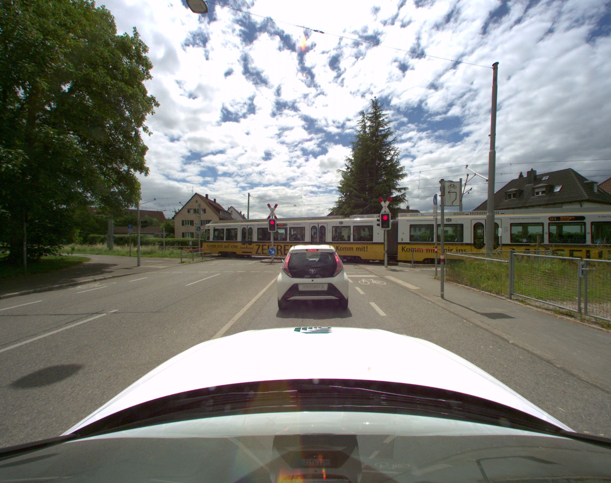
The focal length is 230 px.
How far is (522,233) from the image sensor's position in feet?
50.6

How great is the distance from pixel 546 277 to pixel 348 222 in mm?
11678

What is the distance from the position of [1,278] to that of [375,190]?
28.2 m

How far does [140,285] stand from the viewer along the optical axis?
27.8 feet

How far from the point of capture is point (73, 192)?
9556mm

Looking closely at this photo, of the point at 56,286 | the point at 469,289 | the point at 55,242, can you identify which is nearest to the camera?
the point at 469,289

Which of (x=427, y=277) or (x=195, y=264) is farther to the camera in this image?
(x=195, y=264)

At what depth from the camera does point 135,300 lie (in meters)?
6.15

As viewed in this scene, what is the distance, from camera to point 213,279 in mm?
9512

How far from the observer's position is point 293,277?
200 inches

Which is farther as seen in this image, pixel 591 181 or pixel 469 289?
pixel 591 181

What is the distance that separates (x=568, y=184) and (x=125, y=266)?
4706 cm

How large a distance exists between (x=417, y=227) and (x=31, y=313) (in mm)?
19709

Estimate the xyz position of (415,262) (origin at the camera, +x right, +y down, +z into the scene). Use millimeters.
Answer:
(7485, 1542, 16106)

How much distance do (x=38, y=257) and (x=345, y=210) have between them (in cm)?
2459

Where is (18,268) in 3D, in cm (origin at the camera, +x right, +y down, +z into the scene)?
(-1426, 137, 1119)

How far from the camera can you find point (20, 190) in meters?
9.64

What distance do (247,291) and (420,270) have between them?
8866 millimetres

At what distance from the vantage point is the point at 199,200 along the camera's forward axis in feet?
177

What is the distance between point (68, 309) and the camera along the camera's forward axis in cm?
548

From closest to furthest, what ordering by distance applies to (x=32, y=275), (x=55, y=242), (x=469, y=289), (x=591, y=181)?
1. (x=469, y=289)
2. (x=32, y=275)
3. (x=55, y=242)
4. (x=591, y=181)

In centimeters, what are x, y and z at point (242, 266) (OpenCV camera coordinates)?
(-422, 164, 1434)

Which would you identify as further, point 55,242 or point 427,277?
point 55,242
